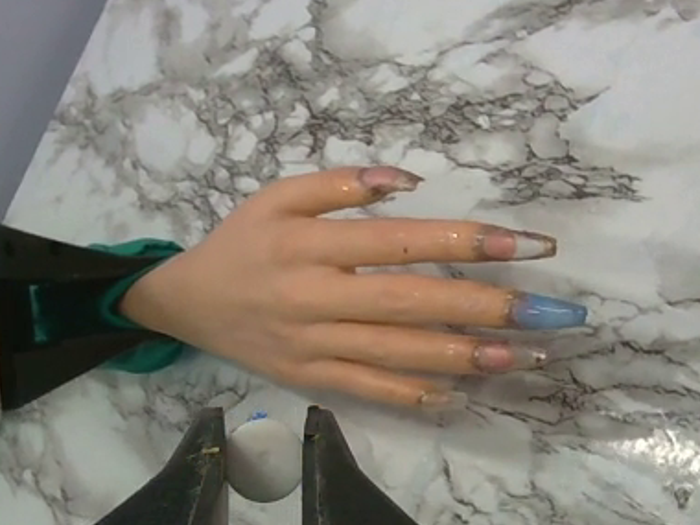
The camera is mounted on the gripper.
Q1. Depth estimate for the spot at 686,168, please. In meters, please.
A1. I'd say 0.294m.

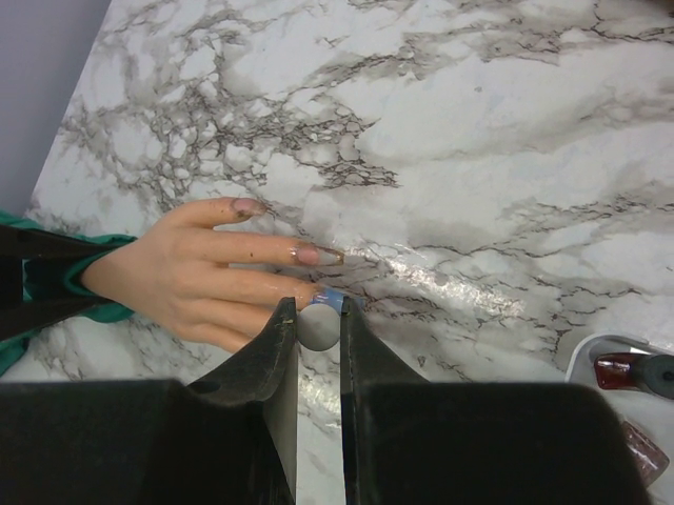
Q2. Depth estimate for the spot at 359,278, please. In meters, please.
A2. I'd say 0.285m.

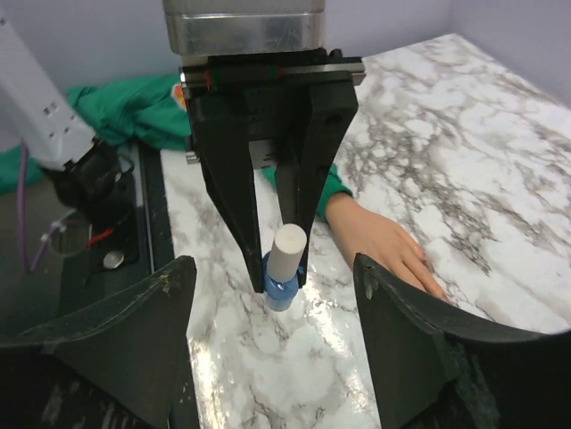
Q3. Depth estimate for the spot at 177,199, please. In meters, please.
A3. I'd say 0.574m.

